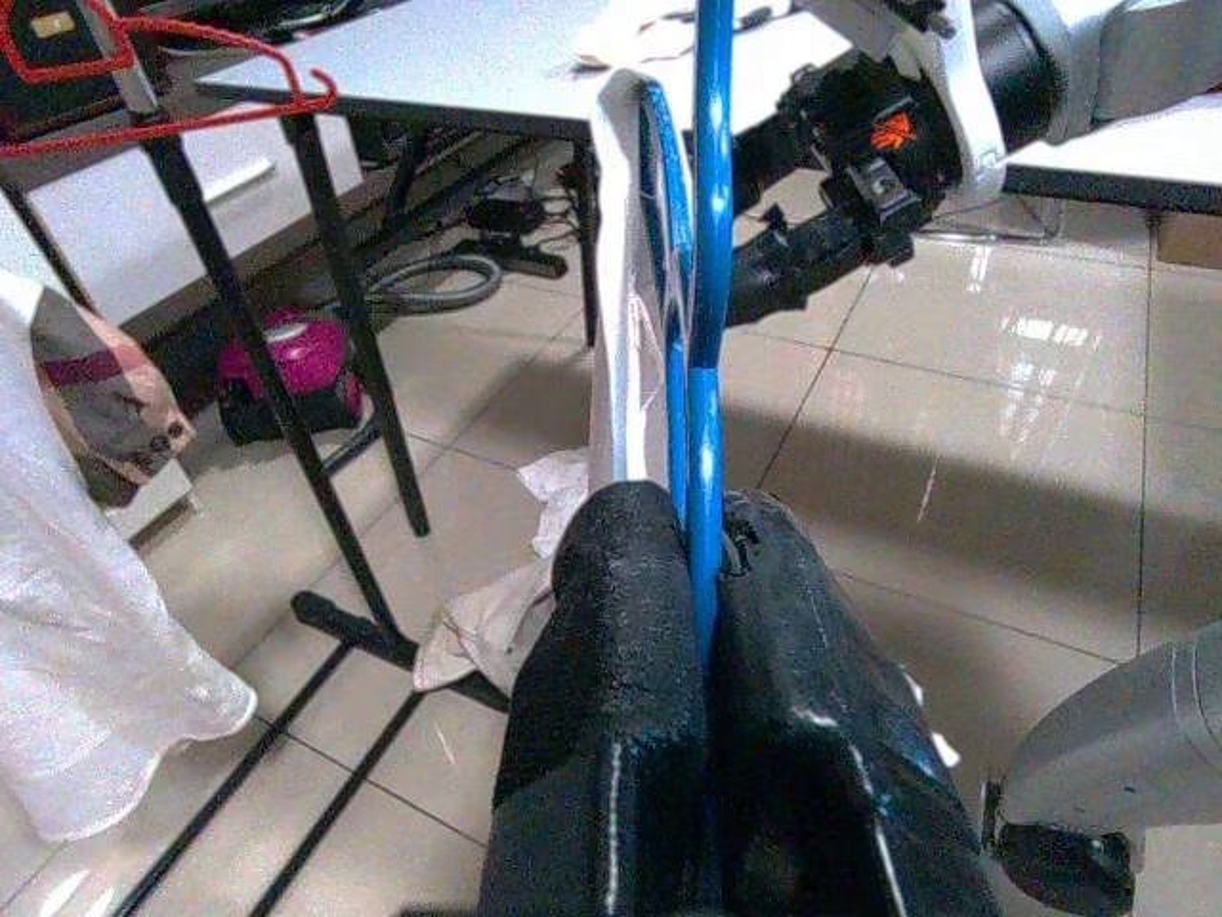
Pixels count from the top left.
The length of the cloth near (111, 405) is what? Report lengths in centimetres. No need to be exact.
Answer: 12 cm.
